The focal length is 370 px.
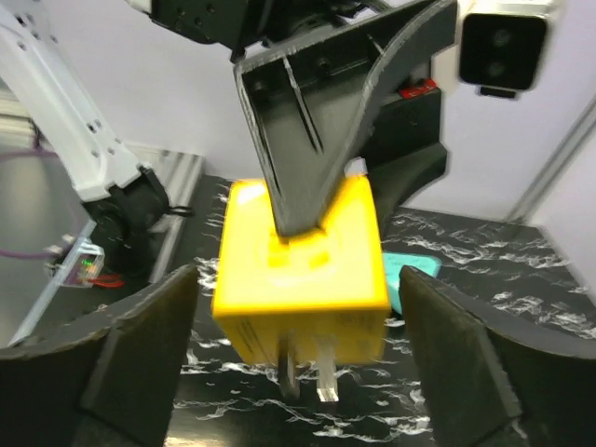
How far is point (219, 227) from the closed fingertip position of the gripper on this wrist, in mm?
482

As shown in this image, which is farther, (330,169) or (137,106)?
(137,106)

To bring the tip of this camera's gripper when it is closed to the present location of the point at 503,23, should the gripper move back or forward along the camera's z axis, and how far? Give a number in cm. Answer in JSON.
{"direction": "forward", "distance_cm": 3.6}

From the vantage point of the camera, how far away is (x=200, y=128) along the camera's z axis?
716 millimetres

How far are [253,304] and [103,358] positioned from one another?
50mm

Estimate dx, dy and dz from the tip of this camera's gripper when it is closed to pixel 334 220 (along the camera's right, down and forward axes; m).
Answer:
(0.014, -0.022, -0.016)

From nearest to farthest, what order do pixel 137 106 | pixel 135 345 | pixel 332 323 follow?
pixel 135 345
pixel 332 323
pixel 137 106

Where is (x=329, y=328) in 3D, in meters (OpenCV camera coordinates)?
(0.009, 0.035, 0.126)

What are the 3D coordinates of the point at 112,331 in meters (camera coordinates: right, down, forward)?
(-0.043, 0.024, 0.083)

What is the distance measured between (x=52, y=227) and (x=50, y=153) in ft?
0.686

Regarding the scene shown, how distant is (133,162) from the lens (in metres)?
0.425

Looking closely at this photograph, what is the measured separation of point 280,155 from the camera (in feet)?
0.478

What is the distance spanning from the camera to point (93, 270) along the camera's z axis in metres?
0.497

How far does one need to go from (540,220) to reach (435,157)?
73.3 cm

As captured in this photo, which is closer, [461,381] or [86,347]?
[86,347]

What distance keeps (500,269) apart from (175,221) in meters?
0.586

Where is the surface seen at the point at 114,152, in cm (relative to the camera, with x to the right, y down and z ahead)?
(-21.0, -8.4, 40.6)

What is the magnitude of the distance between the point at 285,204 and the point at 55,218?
0.563 m

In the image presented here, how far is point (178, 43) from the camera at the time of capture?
0.611m

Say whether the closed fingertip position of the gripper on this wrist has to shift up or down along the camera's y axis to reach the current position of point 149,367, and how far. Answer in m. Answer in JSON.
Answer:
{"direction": "down", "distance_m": 0.020}

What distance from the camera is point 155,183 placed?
447 millimetres

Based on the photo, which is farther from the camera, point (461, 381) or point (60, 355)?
point (461, 381)

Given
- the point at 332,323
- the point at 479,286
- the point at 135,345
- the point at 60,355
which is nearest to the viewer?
the point at 60,355

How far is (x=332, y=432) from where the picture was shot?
0.402 m

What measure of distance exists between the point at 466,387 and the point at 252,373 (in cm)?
38.4

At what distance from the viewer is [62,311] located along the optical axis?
44.5 cm

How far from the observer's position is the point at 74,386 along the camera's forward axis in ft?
0.225
